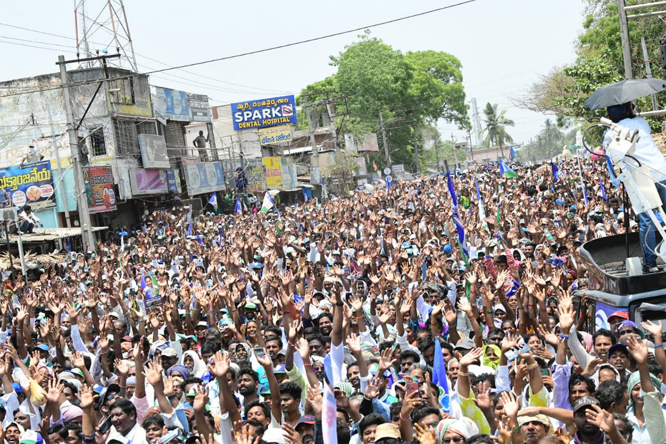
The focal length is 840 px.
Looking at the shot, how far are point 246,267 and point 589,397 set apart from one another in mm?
8790

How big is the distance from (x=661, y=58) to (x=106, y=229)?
2215cm

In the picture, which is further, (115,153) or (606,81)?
(115,153)

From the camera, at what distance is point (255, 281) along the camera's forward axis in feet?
33.1

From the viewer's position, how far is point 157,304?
1095 centimetres

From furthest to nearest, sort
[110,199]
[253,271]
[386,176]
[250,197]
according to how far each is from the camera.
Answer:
1. [250,197]
2. [386,176]
3. [110,199]
4. [253,271]

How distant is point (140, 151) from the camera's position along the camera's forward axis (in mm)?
30859

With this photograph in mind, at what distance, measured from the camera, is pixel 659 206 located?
5805mm

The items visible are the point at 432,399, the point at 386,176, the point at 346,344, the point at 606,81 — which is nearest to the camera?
the point at 432,399

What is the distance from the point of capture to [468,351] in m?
6.54

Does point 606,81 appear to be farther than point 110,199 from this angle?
No

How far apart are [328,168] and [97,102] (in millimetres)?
20245

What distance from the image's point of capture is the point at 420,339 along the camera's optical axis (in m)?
6.75

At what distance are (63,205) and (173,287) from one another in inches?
609

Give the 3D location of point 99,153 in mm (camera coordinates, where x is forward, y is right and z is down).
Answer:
(29812, -8303, -2433)

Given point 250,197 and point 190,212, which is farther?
point 250,197

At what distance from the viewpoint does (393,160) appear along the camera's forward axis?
66.8 meters

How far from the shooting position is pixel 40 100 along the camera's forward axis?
98.2 ft

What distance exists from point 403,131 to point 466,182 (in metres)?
36.9

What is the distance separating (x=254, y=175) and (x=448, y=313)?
34.2 m

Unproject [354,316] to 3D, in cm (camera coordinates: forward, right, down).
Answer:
(771, 20, 87)

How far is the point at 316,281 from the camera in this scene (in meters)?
10.6

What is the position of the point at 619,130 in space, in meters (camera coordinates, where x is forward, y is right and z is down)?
(5.80, 1.98, -0.63)
